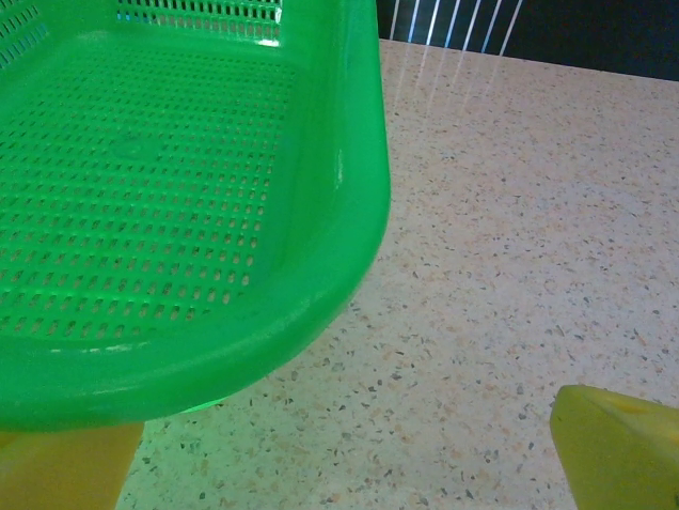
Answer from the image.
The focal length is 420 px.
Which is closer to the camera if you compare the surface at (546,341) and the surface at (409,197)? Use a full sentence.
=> When the surface at (546,341) and the surface at (409,197) are compared by distance to the camera, the closer is the surface at (546,341).
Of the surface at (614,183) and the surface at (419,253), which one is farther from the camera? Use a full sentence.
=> Between the surface at (419,253) and the surface at (614,183), the object deeper in the scene is the surface at (614,183).
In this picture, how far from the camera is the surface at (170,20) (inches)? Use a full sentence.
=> Measured from the camera, the surface at (170,20) is 13.3in away.
